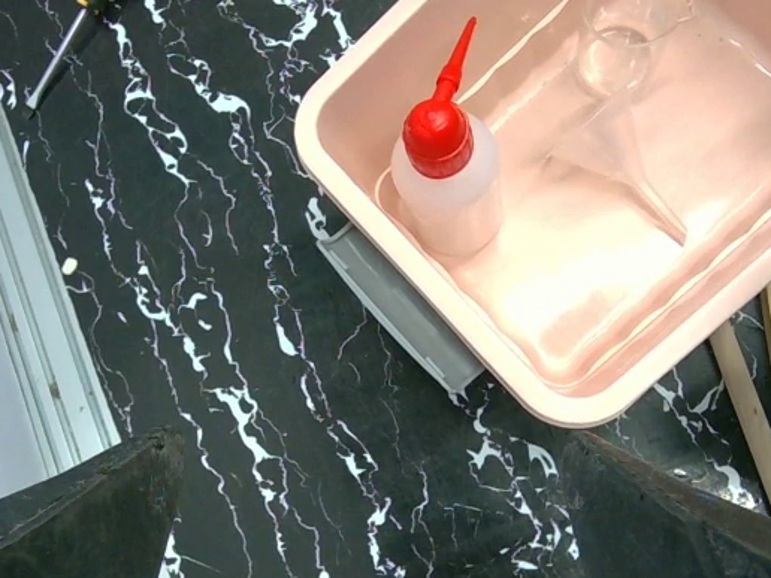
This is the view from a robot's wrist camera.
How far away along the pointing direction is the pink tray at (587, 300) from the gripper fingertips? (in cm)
~22.0 cm.
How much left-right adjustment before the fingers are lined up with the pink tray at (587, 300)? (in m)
Right 0.138 m.
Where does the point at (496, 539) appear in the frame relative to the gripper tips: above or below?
Below.
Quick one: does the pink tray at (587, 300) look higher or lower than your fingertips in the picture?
Higher.
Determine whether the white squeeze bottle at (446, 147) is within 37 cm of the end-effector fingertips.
Yep.
